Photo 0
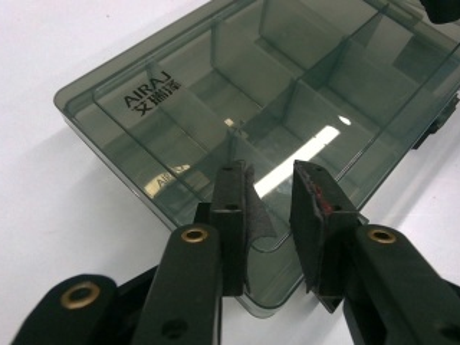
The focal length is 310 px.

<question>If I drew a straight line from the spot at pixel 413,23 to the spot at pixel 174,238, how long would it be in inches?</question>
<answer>Approximately 8.4 inches</answer>
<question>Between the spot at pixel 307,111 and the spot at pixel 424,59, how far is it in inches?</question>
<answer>Approximately 3.9 inches</answer>
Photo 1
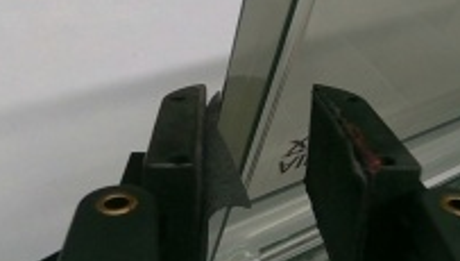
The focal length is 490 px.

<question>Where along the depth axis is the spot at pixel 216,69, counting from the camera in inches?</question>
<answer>Approximately 9.1 inches</answer>
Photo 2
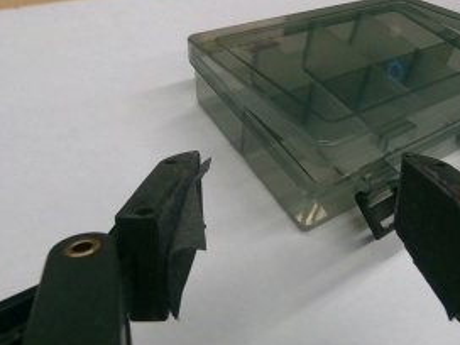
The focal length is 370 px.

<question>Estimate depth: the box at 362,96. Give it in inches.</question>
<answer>Approximately 9.6 inches</answer>
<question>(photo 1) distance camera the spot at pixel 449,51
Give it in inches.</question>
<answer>Approximately 6.5 inches</answer>
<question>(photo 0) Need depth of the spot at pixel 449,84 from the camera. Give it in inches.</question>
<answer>Approximately 7.0 inches</answer>
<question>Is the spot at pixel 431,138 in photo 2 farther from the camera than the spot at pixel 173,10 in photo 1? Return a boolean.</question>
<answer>False</answer>
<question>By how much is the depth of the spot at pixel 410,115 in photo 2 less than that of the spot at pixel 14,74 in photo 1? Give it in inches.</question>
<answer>1.4 inches</answer>
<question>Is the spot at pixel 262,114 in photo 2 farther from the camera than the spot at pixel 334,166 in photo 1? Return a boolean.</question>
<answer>True</answer>
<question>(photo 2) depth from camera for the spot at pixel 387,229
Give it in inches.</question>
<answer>Approximately 7.1 inches</answer>
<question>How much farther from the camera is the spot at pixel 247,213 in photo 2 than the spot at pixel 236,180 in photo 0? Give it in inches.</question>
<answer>4.1 inches</answer>
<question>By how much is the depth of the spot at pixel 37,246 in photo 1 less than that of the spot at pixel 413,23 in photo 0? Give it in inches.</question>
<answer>1.1 inches</answer>
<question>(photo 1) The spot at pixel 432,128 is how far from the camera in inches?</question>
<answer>Approximately 7.6 inches</answer>
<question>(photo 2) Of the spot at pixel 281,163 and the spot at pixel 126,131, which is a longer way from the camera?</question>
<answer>The spot at pixel 126,131</answer>
